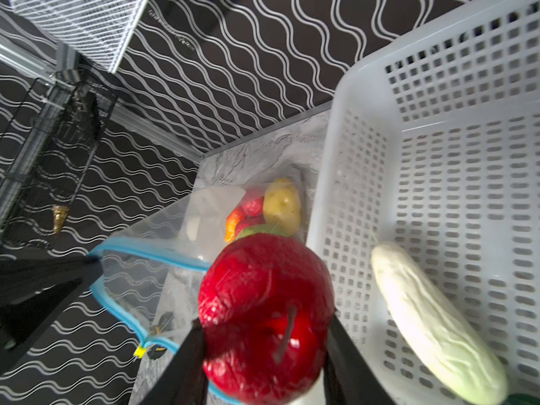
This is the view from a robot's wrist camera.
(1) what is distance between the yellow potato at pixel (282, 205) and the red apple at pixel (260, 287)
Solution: ~11.4 in
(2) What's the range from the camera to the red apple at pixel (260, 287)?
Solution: ~3.0 in
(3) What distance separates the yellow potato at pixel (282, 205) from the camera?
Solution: ~14.4 in
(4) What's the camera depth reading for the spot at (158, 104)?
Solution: ~24.3 in
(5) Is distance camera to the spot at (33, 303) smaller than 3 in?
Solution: No
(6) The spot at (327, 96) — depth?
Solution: ~17.8 in
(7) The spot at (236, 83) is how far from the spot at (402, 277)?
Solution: ~17.8 in
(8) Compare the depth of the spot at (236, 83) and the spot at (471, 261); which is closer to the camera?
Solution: The spot at (471, 261)
